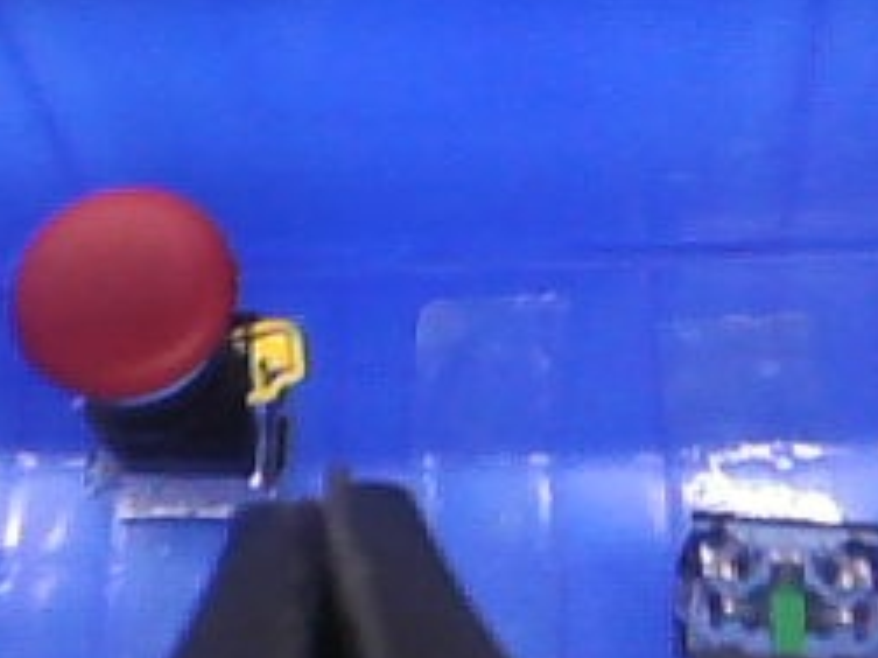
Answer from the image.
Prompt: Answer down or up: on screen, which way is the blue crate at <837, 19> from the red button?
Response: up

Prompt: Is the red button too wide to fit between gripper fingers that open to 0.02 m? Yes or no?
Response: yes

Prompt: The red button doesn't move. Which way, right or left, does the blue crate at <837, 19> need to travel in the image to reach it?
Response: left

